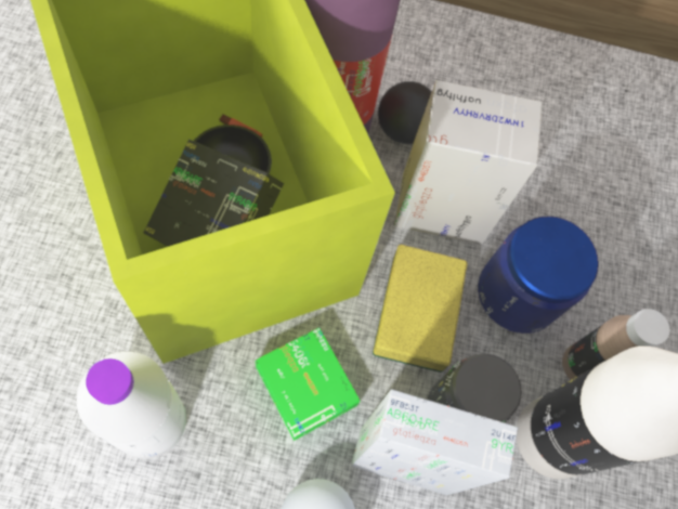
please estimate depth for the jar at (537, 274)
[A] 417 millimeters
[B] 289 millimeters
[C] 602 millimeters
C

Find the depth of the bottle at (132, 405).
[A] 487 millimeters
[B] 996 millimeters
A

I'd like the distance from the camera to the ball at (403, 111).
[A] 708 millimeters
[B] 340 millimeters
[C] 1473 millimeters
A

